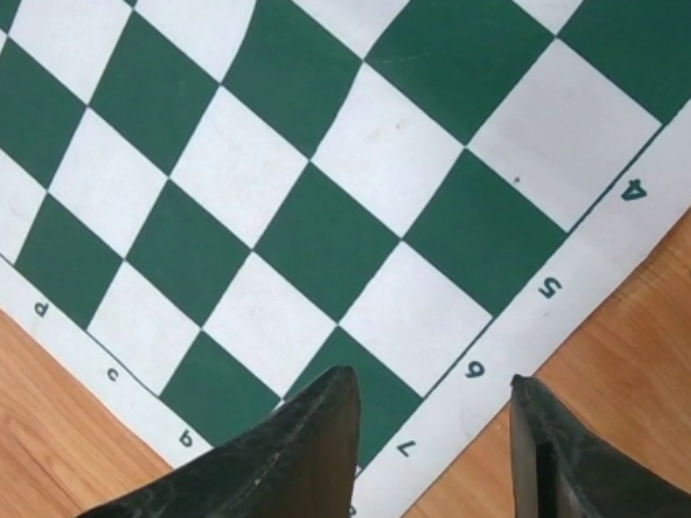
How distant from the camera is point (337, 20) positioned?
0.681ft

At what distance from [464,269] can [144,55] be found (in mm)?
122

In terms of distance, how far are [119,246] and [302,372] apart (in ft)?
0.259

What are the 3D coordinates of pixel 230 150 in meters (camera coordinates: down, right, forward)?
(-0.034, -0.035, 0.233)

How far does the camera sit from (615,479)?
0.081m

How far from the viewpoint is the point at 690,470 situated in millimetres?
191

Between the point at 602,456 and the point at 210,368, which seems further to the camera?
the point at 210,368

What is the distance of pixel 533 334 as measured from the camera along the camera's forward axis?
20.2 centimetres

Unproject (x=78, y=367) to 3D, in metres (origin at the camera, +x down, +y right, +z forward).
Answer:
(0.042, -0.100, 0.285)

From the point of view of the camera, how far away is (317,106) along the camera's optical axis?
0.710ft

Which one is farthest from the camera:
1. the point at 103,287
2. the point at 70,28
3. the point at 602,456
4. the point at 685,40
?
the point at 103,287

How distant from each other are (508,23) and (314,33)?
5.7cm

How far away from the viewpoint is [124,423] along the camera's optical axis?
0.283m

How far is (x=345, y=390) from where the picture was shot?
134 mm

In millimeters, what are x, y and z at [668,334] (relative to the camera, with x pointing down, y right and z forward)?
(21, 90, 186)

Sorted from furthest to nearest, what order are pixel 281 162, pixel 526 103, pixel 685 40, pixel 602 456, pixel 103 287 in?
pixel 103 287
pixel 281 162
pixel 526 103
pixel 685 40
pixel 602 456

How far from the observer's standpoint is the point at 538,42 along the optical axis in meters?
0.184

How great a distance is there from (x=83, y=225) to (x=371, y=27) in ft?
0.423

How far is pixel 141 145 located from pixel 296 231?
6.1 centimetres

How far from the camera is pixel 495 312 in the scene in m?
0.206

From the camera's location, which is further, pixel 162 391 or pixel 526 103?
pixel 162 391

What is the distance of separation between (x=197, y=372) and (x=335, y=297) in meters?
0.065

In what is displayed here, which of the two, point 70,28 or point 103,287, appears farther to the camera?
point 103,287
